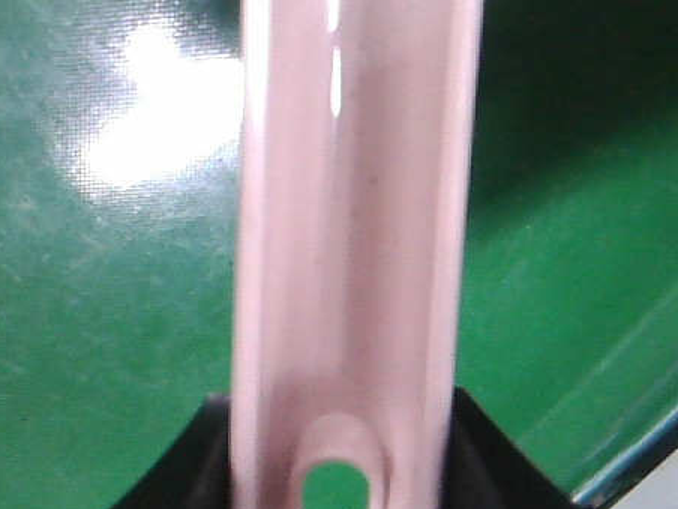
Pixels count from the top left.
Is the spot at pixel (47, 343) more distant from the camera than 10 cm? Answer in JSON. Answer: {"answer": true}
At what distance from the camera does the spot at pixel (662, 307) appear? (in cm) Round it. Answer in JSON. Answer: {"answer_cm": 21}
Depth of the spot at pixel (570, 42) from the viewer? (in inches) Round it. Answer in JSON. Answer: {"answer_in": 7}
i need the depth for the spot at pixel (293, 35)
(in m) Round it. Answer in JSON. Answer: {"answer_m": 0.10}
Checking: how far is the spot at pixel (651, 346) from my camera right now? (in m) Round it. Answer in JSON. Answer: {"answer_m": 0.21}
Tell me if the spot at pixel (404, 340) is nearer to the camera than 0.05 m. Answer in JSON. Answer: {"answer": false}
